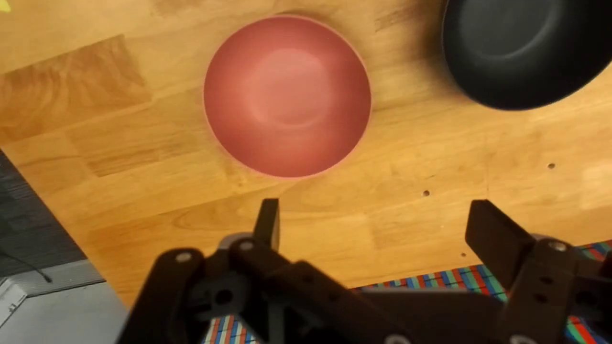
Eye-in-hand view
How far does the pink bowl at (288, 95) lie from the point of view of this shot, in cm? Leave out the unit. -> 41.6
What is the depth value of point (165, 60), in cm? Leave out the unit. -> 40.0
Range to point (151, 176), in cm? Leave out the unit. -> 47.7
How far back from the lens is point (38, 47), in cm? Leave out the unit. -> 39.5
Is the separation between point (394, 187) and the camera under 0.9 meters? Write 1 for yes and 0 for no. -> 1
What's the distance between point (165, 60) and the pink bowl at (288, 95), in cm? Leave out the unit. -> 14.4
